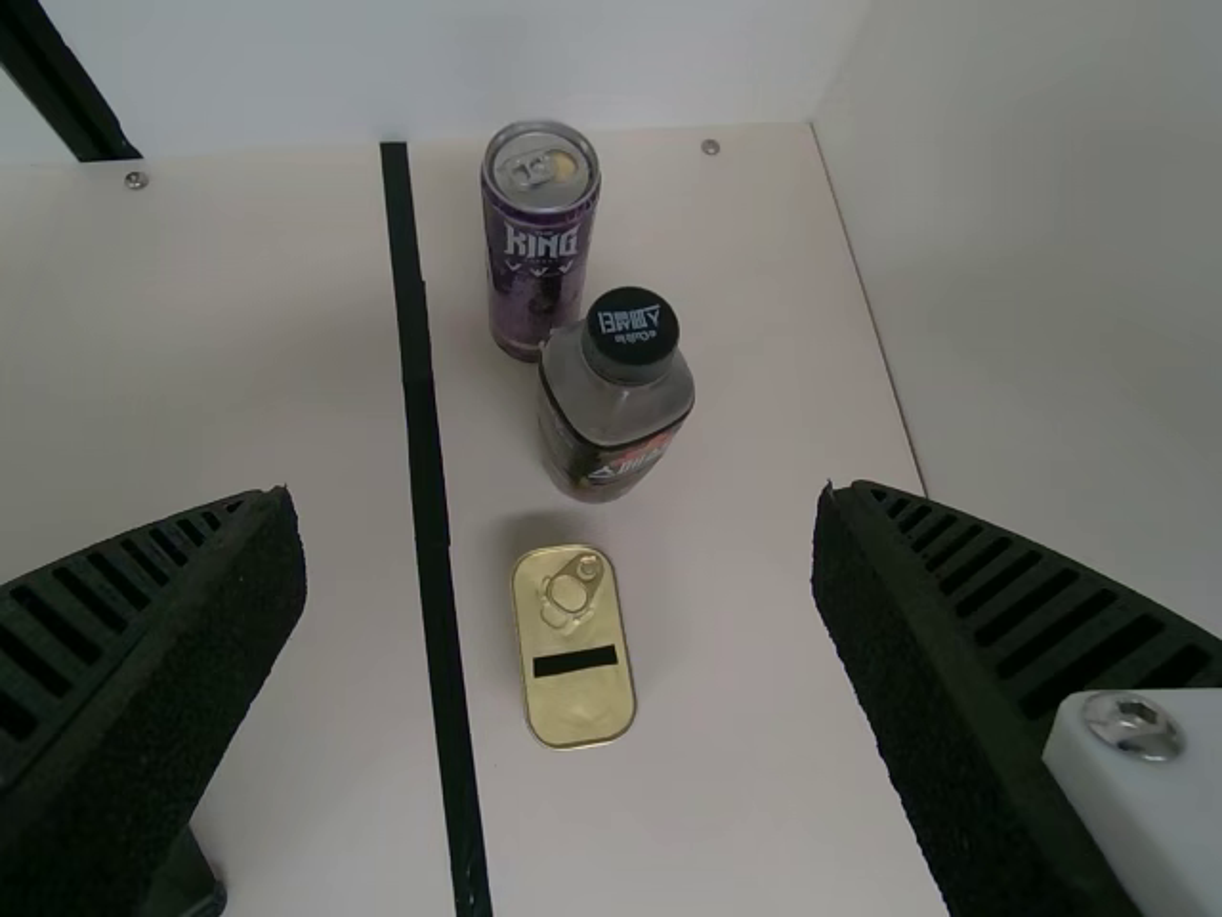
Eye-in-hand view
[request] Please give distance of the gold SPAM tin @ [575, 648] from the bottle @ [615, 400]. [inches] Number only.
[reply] 5.3
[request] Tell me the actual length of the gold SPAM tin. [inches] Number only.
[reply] 3.9
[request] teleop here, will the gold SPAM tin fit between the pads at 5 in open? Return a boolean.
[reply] True
